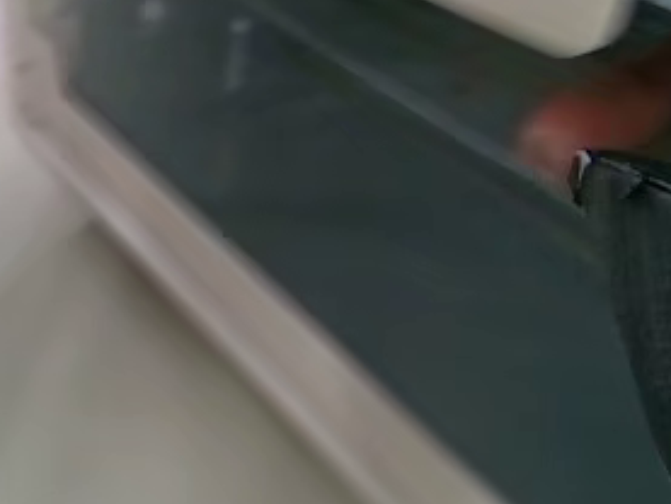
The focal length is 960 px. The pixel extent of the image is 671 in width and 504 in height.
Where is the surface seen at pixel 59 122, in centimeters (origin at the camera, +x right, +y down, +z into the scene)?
(-8.0, -3.7, 26.7)

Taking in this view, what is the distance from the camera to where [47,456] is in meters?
0.247

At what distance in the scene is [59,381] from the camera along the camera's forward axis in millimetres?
268

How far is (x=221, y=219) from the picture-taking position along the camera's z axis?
0.783ft

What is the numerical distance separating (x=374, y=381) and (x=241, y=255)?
45 mm

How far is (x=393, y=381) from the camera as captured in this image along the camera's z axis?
0.678ft

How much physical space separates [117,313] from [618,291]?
0.214 metres

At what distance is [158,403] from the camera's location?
0.266 metres

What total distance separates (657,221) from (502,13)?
0.104 feet

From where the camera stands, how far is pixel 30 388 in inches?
10.40

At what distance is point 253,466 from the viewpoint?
0.828ft

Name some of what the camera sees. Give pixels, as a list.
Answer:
- red sausage (638, 90)

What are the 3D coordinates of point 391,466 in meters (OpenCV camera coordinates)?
(0.011, 0.043, 0.205)

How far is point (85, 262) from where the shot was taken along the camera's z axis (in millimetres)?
308
